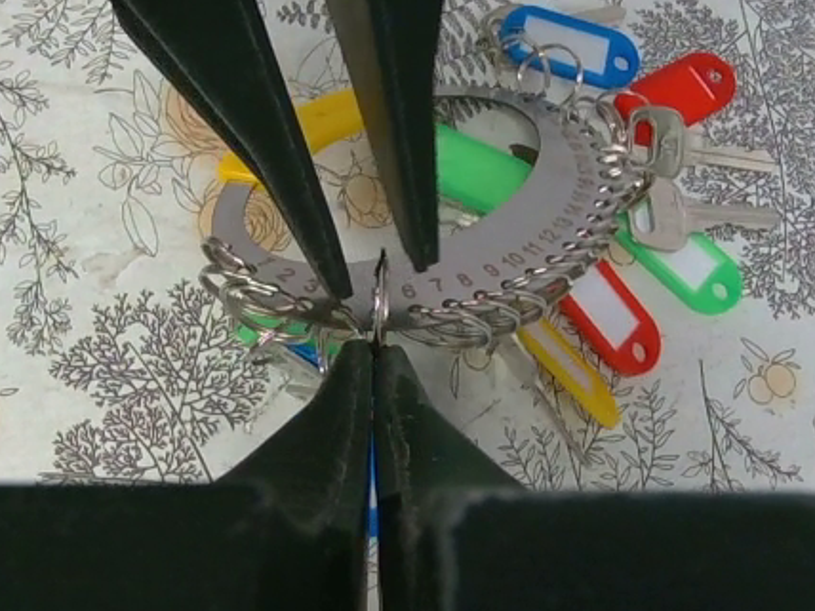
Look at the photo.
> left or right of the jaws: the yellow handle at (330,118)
left
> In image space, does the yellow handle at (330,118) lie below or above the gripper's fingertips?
above
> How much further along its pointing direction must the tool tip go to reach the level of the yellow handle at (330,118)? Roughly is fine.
9 centimeters
